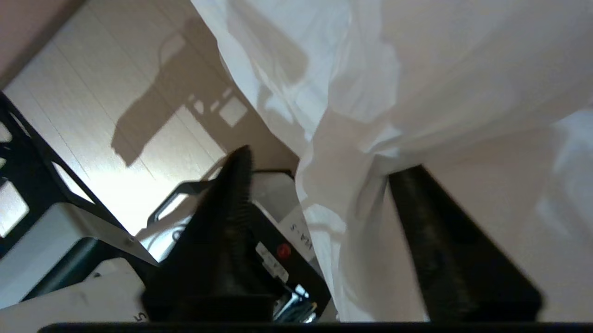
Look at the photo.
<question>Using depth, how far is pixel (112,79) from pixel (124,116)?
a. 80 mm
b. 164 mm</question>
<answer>b.</answer>
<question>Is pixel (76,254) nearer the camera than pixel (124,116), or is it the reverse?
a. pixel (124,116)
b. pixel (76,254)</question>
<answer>b.</answer>
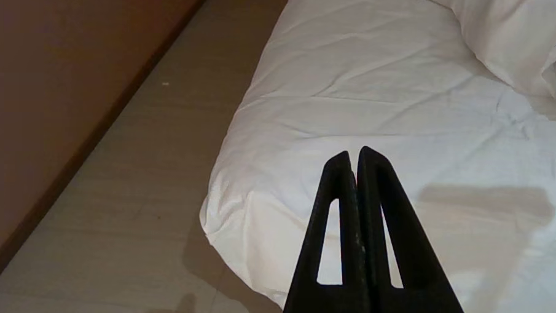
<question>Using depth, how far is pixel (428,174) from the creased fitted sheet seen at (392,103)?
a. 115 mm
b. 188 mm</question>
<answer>a.</answer>
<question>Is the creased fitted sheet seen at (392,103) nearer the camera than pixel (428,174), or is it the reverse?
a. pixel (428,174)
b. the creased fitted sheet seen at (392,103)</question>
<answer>a.</answer>
